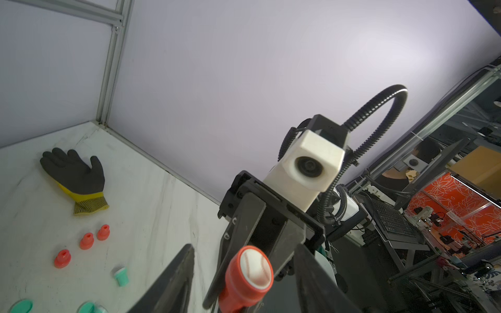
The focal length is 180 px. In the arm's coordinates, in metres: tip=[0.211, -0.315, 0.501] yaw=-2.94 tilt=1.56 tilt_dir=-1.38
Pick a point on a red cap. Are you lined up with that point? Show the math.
Red cap: pixel (249, 272)
Spot straight below the gripper: (230, 271)
Gap right in the picture ≈ 0.010 m
Gap up in the picture ≈ 0.000 m
Picture right, in the arm's axes = (cos(yaw), sin(yaw)) = (cos(-2.94), sin(-2.94)) = (-0.980, -0.200)
Picture up, in the arm's axes = (-sin(yaw), cos(yaw)) = (0.200, -0.980)
Move = gap right × picture right + gap up × picture up = 0.010 × (-0.980, -0.200) + 0.000 × (0.200, -0.980) = (-0.010, -0.002) m
Target = tip + move = (0.211, -0.315) + (-0.010, -0.002) = (0.201, -0.317) m
Distance to move = √((-0.010)² + (-0.002)²) = 0.010 m
Lined up (within 0.02 m)? 0.010 < 0.02, so yes
